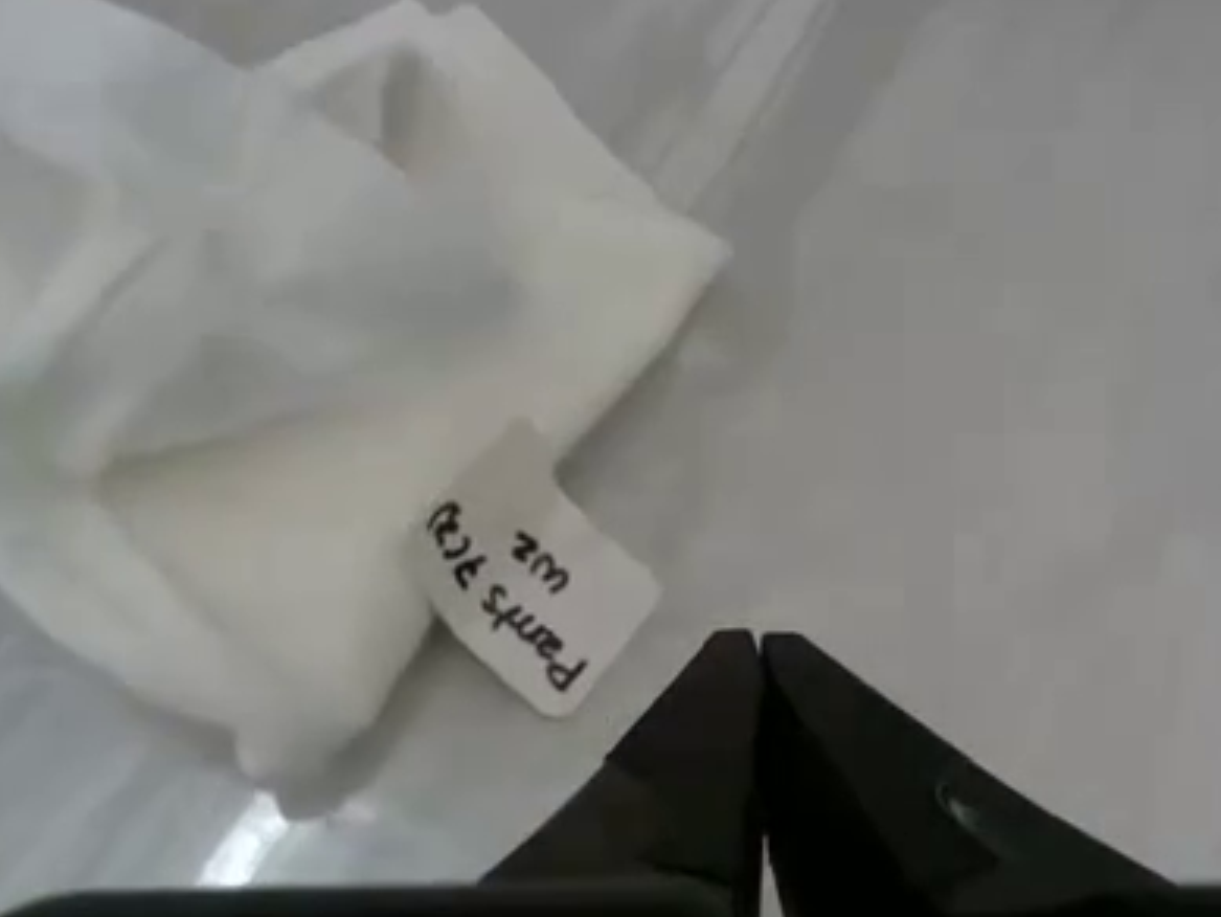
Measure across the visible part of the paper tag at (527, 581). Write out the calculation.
Real size ≈ 3.6 cm
Opposite edges: (465, 644), (587, 522)
Apparent size = sqrt((587 - 465)^2 + (644 - 522)^2) = 173 px
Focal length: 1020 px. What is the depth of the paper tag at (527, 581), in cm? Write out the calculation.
Distance from the camera = focal length * real size / apparent size = 1020 * 3.6 / 173 = 21.2 cm
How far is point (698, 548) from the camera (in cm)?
22.2
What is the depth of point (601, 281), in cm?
24.0
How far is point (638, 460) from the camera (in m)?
0.230
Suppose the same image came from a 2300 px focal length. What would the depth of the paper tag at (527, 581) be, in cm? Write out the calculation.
Distance from the camera = focal length * real size / apparent size = 2300 * 3.6 / 173 = 47.9 cm
